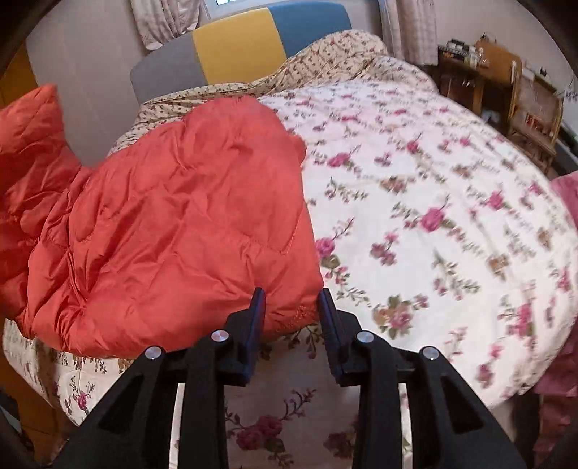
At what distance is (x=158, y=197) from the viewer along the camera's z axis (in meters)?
0.146

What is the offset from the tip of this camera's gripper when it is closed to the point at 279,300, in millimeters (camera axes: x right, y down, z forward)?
(-6, -6, -16)

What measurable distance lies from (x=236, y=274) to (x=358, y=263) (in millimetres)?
78

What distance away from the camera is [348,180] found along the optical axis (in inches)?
7.68

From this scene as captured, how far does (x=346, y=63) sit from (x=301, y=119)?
78.4 centimetres

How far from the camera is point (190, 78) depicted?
740 millimetres

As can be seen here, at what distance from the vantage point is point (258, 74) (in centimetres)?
77.8

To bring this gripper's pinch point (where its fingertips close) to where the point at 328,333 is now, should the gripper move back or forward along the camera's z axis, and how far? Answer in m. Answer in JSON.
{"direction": "back", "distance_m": 0.045}

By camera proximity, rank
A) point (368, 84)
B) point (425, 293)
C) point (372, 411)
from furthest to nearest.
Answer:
point (368, 84) > point (425, 293) > point (372, 411)

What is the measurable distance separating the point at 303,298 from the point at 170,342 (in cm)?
8.1

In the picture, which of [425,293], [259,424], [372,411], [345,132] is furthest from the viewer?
[345,132]

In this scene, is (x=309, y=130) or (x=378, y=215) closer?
(x=378, y=215)

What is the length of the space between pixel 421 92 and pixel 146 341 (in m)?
0.561

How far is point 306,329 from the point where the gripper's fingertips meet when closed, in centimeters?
1.8

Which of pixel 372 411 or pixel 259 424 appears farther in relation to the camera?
pixel 259 424

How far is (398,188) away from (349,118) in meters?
0.167

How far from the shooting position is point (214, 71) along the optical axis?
29.19 inches

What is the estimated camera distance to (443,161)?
0.188 meters

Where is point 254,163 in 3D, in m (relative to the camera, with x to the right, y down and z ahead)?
(-0.024, -0.055, 0.147)

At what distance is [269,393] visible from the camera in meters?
0.104

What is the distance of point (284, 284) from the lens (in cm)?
11.7

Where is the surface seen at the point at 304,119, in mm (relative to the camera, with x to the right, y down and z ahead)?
(24, -188, 302)

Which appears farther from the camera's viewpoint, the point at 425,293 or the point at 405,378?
the point at 425,293

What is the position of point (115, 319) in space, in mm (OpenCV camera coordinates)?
(-110, 48, 103)

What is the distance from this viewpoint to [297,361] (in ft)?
0.368

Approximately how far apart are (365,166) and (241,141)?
12.2 cm

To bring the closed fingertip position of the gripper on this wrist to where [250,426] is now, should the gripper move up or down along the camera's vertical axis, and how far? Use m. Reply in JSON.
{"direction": "down", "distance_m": 0.068}
